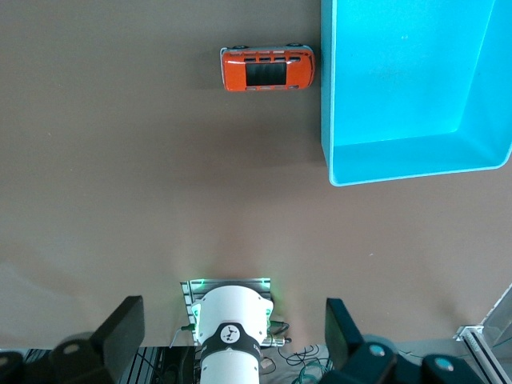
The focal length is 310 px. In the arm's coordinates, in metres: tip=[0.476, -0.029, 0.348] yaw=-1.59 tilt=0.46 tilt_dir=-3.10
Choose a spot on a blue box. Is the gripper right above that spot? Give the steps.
Blue box: pixel (417, 71)
Where the gripper would land: (239, 105)
Offset right in the image ≈ 0.253 m
Offset up in the image ≈ 0.045 m
Image right, in the arm's axes = (cos(yaw), sin(yaw)) = (cos(-1.59), sin(-1.59)) = (-0.019, -1.000)
Image up, in the arm's axes = (-sin(yaw), cos(yaw)) = (1.000, -0.019)
Move = offset right × image right + offset up × image up = 0.253 × (-0.019, -1.000) + 0.045 × (1.000, -0.019) = (0.040, -0.254) m
Goal = tip + move = (0.476, -0.029) + (0.040, -0.254) = (0.516, -0.283) m
Length of the move = √(0.040² + (-0.254)²) = 0.257 m
Lined up (within 0.02 m)? 0.257 ≥ 0.02, so no
